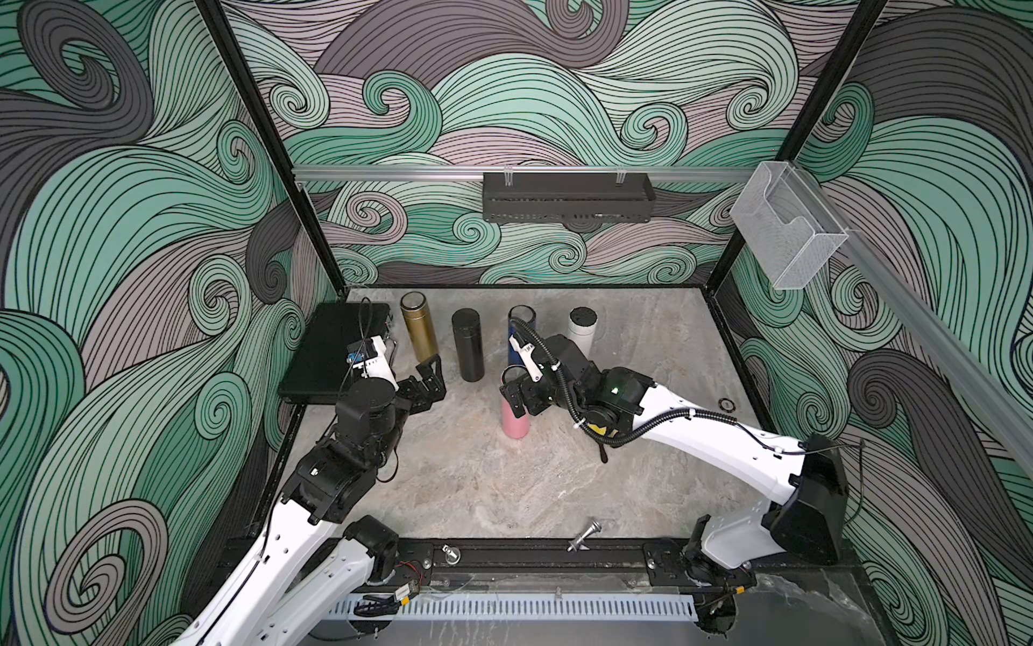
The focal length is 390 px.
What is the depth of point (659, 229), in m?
1.119
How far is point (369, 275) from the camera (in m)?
1.257
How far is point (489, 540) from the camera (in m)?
0.786
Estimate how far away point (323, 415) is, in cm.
96.4
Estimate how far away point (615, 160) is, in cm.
96.7
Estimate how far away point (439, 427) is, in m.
0.936
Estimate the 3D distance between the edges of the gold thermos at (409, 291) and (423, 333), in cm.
10.9
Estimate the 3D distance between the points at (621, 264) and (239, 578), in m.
1.130
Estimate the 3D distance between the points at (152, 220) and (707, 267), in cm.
132.7
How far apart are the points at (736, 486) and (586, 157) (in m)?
0.826
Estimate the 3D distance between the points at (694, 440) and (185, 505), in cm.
83.5
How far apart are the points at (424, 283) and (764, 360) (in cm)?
99.9
